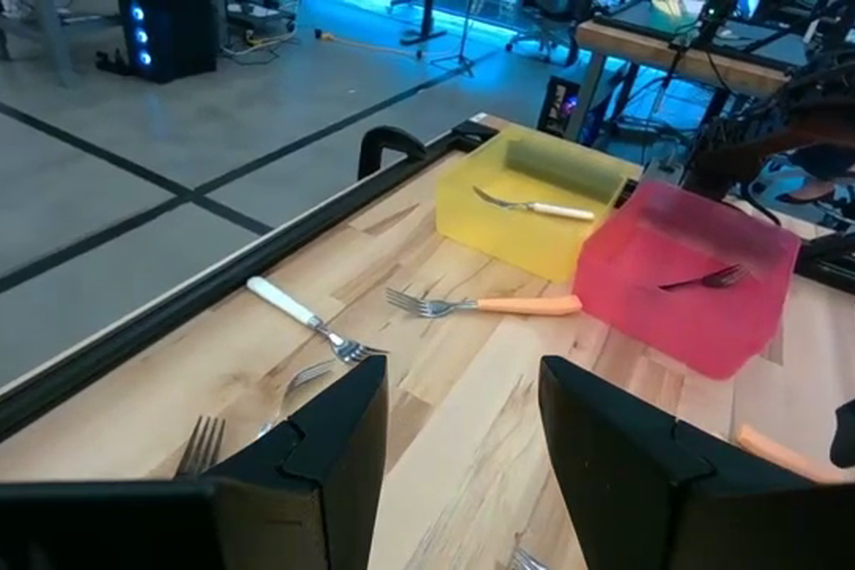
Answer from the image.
Question: Does moving the dark fork at (209, 448) leftward, as the camera sees it, eat into the gap between it and the orange-handled fork at (547, 306)?
Answer: no

Question: Moving the dark fork at (209, 448) away from the photo's centre by pushing: which side is the pusher on, left or right?
Answer: right

Question: Shifting the gripper to the camera's left: is that moving closer to the orange-handled fork at (547, 306)?
Answer: no

